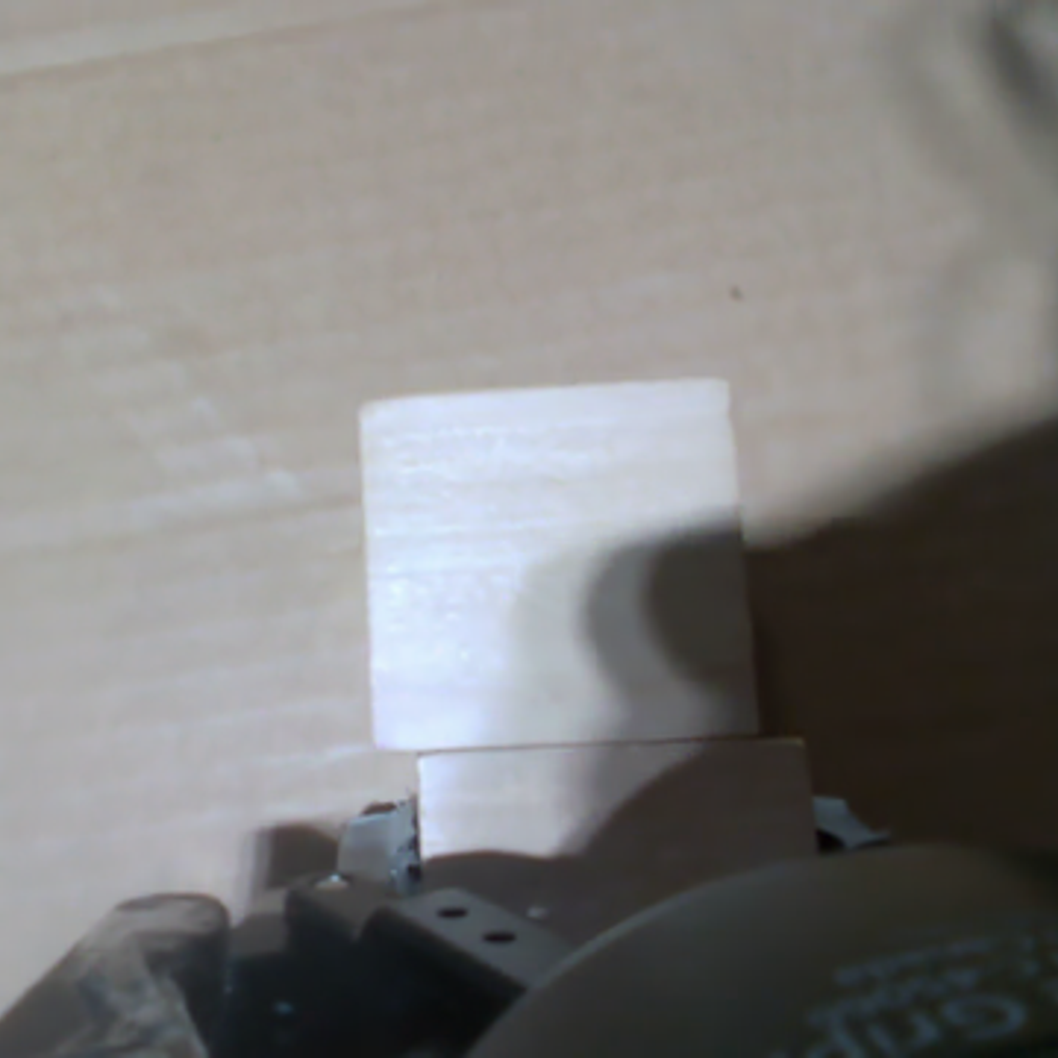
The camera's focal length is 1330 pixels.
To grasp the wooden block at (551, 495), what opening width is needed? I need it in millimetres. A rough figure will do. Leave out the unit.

47

